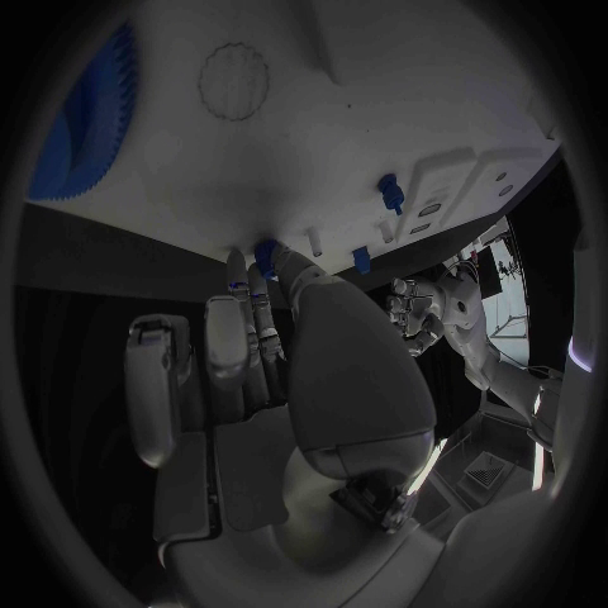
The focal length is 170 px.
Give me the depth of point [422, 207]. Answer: 12.2 cm
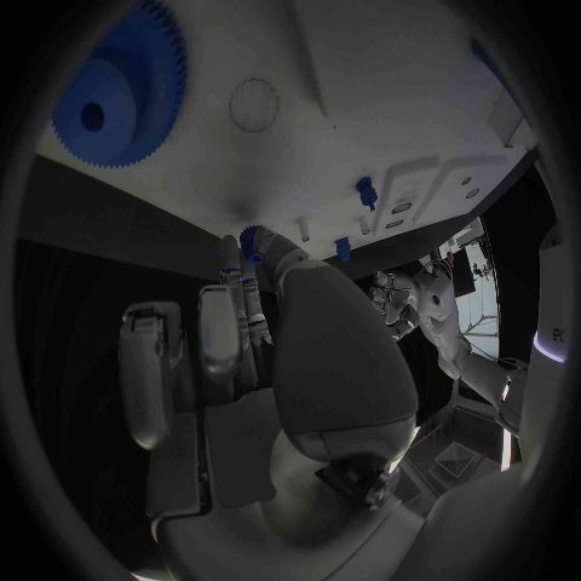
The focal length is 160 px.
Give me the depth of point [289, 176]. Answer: 10.7 cm
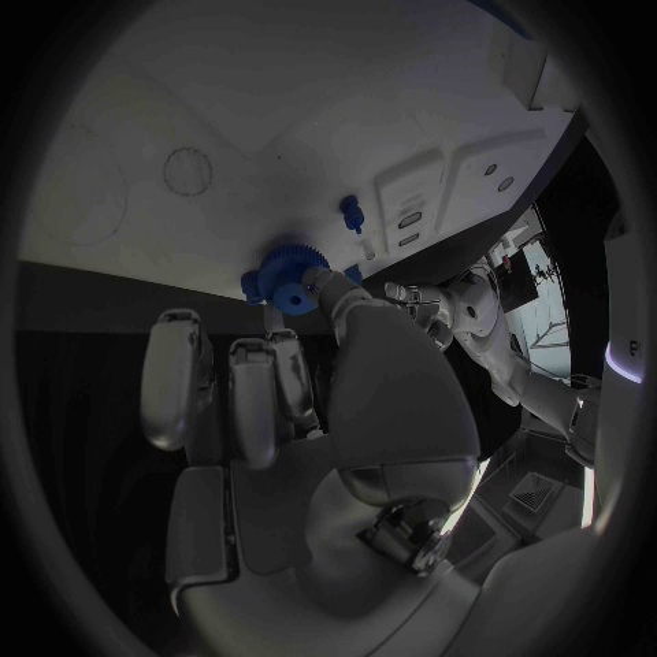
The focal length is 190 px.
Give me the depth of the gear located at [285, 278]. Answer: 13.9 cm
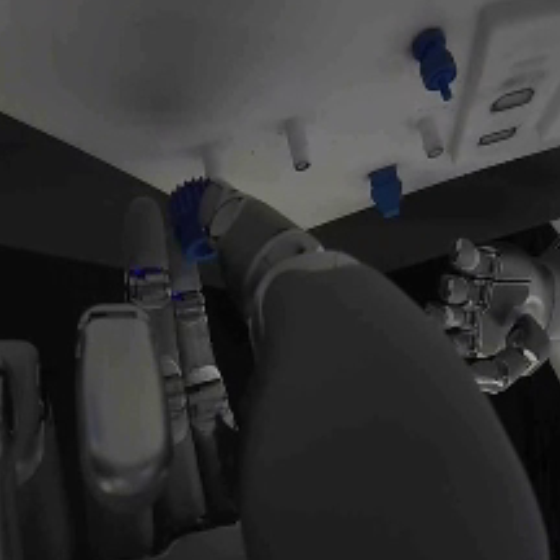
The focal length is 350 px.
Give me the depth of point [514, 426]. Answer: 104.2 cm
